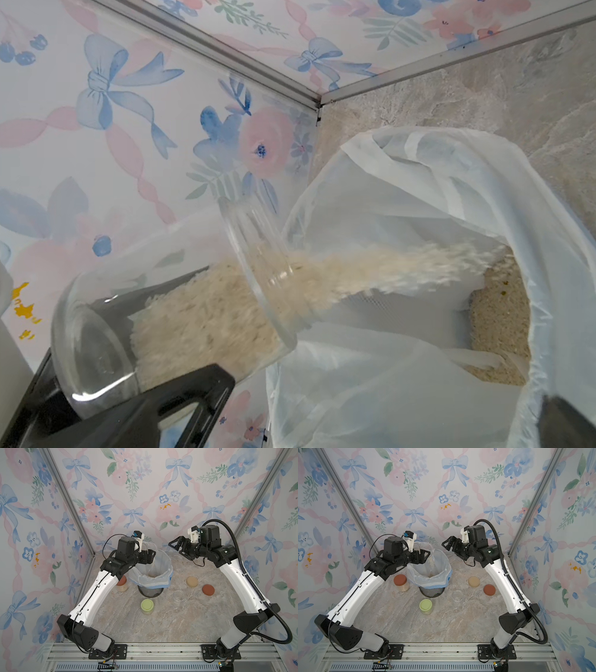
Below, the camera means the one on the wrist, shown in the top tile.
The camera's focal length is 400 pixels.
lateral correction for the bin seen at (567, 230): Right
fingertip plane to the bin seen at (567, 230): 5 in
